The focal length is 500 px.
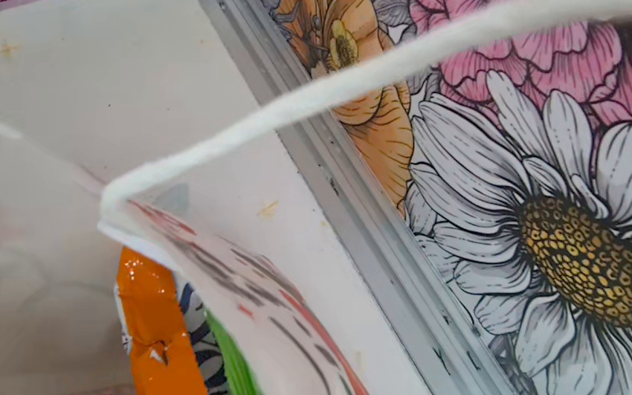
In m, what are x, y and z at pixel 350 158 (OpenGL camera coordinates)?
(0.038, 0.039, -0.551)

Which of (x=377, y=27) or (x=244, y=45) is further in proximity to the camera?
(x=244, y=45)

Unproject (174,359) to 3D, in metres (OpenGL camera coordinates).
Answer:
(-0.061, -0.065, -0.215)

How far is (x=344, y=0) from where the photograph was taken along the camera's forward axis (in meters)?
0.477

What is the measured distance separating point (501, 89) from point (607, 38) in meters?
0.084

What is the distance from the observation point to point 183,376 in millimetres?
210

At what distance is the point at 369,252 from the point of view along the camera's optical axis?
1.555ft

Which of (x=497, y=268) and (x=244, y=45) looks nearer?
(x=497, y=268)

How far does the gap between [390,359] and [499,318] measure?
11.2 centimetres

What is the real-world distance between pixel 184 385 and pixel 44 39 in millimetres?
448

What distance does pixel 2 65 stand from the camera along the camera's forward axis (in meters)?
0.501

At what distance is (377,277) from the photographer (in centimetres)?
46.1

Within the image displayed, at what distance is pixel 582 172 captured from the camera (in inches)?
12.38

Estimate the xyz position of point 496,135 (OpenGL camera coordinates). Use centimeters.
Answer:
(13.3, 4.2, -36.8)

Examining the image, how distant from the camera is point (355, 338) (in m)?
0.427

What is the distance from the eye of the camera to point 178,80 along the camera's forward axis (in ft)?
1.708

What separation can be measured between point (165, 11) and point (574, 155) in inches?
17.50

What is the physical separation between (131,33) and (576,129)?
0.446m

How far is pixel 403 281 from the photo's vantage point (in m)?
0.476

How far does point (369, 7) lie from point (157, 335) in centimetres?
33.3
